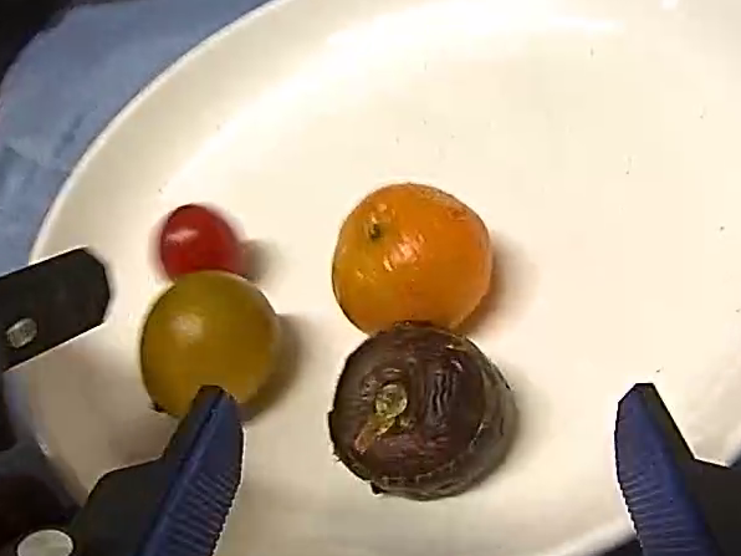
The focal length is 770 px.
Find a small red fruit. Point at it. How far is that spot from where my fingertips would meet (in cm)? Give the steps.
Where the fingertips would meet: pixel (436, 416), depth ~ 12.9 cm
Small red fruit: pixel (198, 236), depth ~ 22.6 cm
Ahead = object depth - fingertip depth = 22.6 - 12.9 = 9.7 cm
Right of the fingertips ~ -7.2 cm
Down from the fingertips ~ -2.7 cm
Straight-line distance = sqrt(ahead**2 + right**2 + down**2) = sqrt(9.7**2 + (-7.2)**2 + (-2.7)**2) = 12.4 cm
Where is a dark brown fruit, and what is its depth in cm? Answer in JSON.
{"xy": [424, 411], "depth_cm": 16.4}
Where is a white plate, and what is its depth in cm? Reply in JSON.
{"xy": [552, 56], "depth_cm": 27.3}
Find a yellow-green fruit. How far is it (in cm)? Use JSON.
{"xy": [210, 338], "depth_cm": 18.6}
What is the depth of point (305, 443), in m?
0.192
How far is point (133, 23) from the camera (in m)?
0.416
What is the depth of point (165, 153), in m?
0.286
